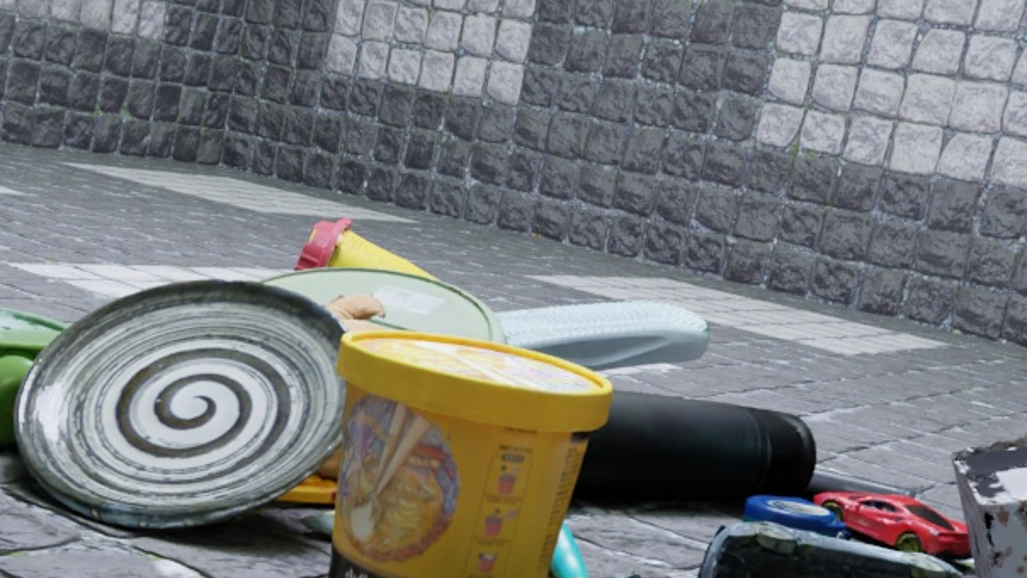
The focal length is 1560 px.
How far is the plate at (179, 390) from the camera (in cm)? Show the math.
Edges: (15, 407), (341, 407)
Physical span ≈ 16.5 cm
Apparent span = 341 − 15 = 326 px
Depth = focal length × physical span / apparent span = 1560 × 16.5 / 326 = 79.0 cm
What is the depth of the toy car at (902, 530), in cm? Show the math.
Edges: (812, 500), (970, 539)
Physical span ≈ 10.1 cm
Apparent span = √((970 − 812)² + (539 − 500)²) = 163 px
Depth = focal length × physical span / apparent span = 1560 × 10.1 / 163 = 96.7 cm
